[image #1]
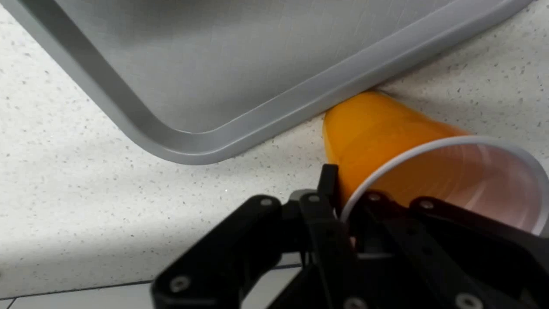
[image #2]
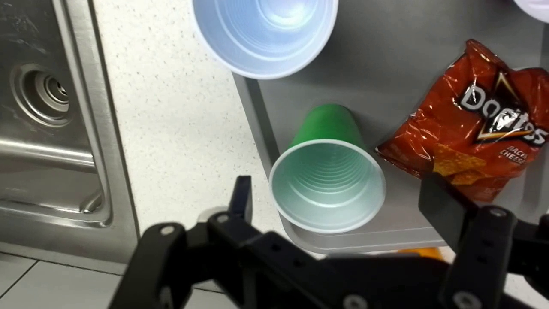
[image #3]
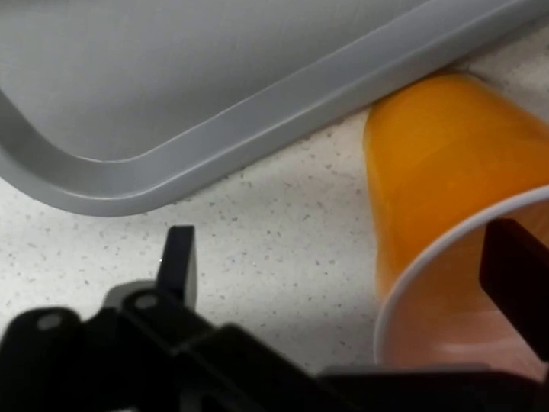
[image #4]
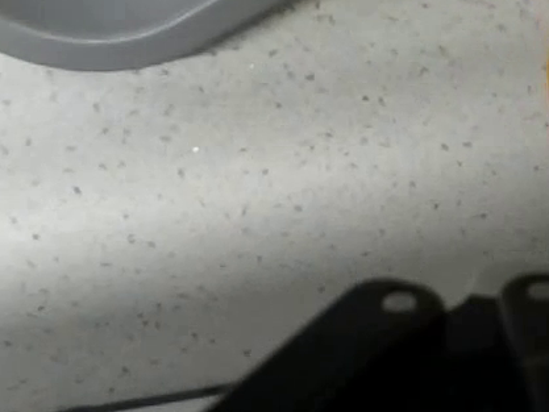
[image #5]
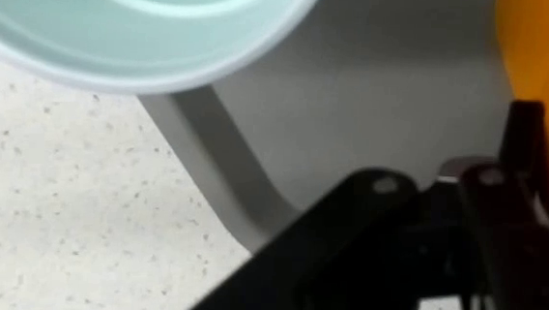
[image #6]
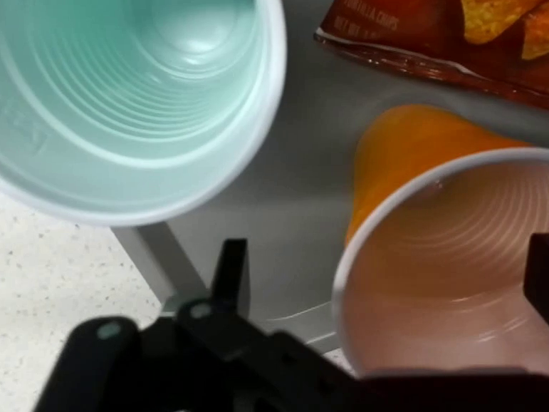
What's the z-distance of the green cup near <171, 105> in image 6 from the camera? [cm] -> 20.4
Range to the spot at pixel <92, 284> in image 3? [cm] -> 28.9
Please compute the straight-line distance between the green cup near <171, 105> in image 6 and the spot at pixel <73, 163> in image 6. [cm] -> 5.8
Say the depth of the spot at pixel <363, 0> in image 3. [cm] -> 21.1
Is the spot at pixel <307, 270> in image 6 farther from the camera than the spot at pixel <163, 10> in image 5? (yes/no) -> Yes.
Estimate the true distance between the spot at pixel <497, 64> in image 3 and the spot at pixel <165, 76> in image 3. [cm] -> 13.5
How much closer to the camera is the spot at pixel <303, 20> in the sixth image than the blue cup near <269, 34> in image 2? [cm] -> 4.5
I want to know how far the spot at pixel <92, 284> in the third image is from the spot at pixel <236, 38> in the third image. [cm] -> 15.3
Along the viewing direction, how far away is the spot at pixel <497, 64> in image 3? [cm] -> 23.1
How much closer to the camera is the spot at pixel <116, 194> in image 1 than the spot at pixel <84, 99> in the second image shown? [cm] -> 9.8
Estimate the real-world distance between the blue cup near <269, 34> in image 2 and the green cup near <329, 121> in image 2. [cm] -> 9.2
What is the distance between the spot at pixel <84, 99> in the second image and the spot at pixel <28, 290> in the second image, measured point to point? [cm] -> 37.7
